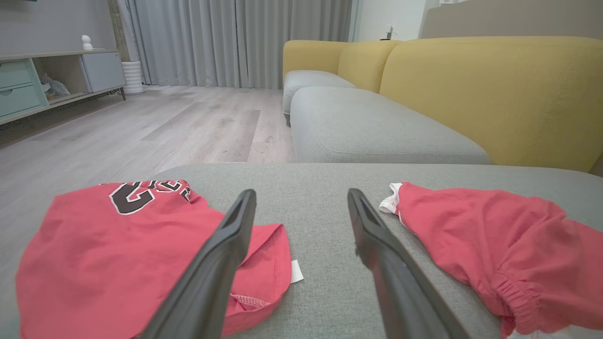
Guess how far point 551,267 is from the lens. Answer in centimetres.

~17.5 centimetres

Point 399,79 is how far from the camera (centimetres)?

~136.3 centimetres

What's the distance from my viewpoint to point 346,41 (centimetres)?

~340.2 centimetres

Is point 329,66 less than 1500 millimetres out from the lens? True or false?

false

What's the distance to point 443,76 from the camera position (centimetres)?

~98.9 centimetres

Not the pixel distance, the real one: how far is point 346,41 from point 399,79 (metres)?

~2.514 metres

